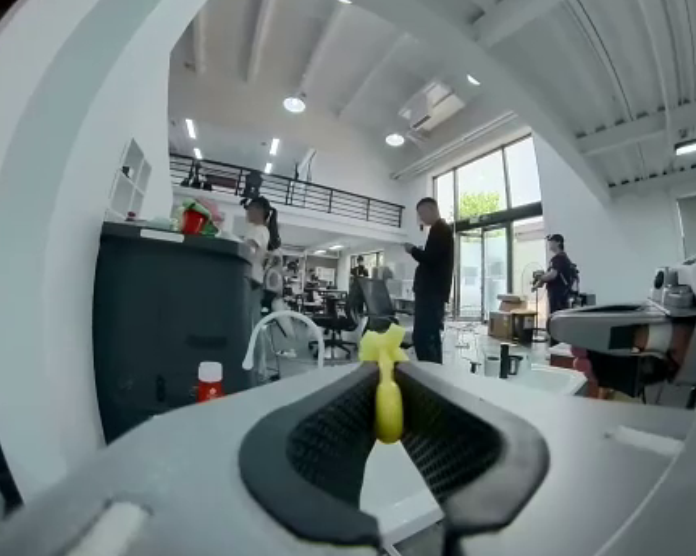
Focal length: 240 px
Guess how far the brush at (386, 396) is from the lens. Use cm. Answer in a sentence.
Along the camera's viewing axis, the brush at (386, 396) is 9.8 cm out.
What's the range from the camera to the point at (503, 244), in cm? Answer in a sentence.
The point at (503, 244) lies at roughly 472.8 cm from the camera.
Please give distance of the brush at (386, 396) from the point at (503, 244). Use cm. Answer in a sentence.
The straight-line distance between the brush at (386, 396) and the point at (503, 244) is 580.1 cm.
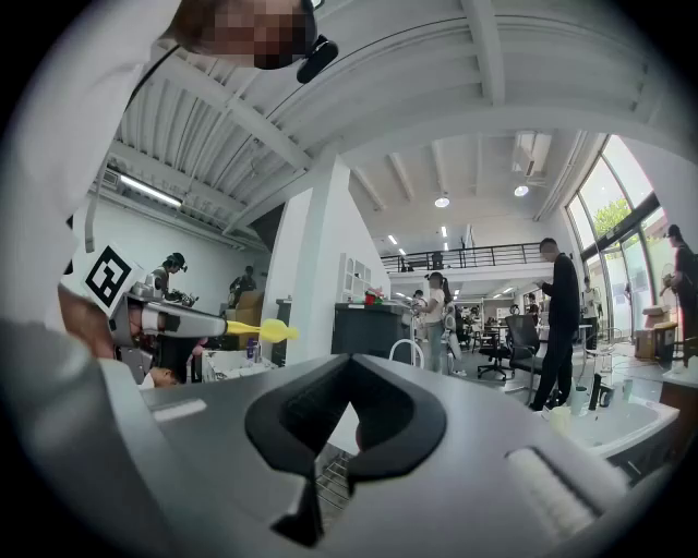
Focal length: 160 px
Guess how far the point at (478, 282) is from the lens. Use cm. Answer in a sentence.
Along the camera's viewing axis, the point at (478, 282) is 487.3 cm out.
What's the range from the camera to the point at (249, 317), in cm? Answer in a sentence.
The point at (249, 317) lies at roughly 169.4 cm from the camera.
Please give distance of the point at (396, 279) from the point at (363, 322). Use cm. Answer in a sentence.
The straight-line distance between the point at (396, 279) and the point at (363, 322) is 536.6 cm.
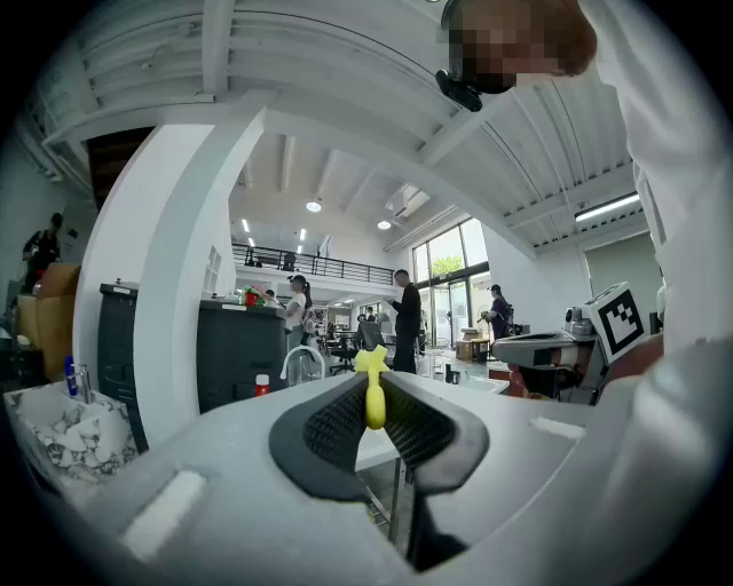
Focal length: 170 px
Guess how far the brush at (372, 385) is from the lens. Use cm. Answer in a sentence.
Along the camera's viewing axis, the brush at (372, 385) is 9.8 cm out.
What's the range from the camera to the point at (326, 196), in cm? Answer in a sentence.
The point at (326, 196) lies at roughly 549.6 cm from the camera.
Please give distance of the point at (326, 196) from the point at (335, 167). Use cm. Answer in a sentence.
The straight-line distance between the point at (326, 196) and the point at (335, 167) is 129.7 cm.
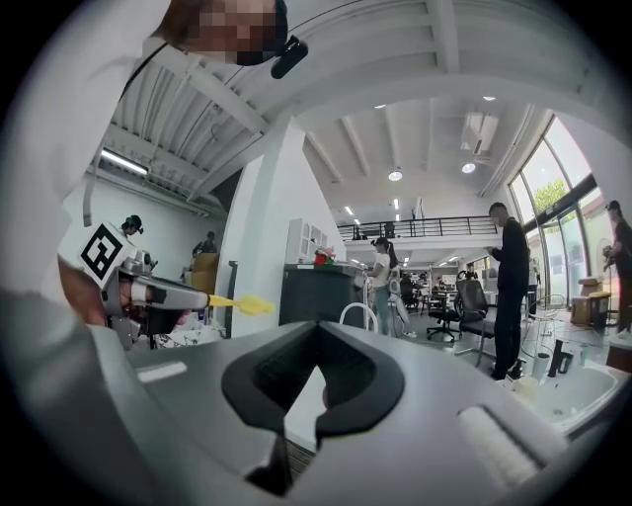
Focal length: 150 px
Guess how far the point at (424, 130) is from the lens. Use cm. Answer in a sentence.
Along the camera's viewing axis, the point at (424, 130) is 315.3 cm out.
What's the range from the camera to the brush at (242, 305), in cm? Answer in a sentence.
The brush at (242, 305) lies at roughly 21.0 cm from the camera.
Please give distance of the brush at (242, 305) from the point at (424, 130). Use cm. Answer in a sentence.
The straight-line distance between the brush at (242, 305) and the point at (424, 130) is 565.0 cm.
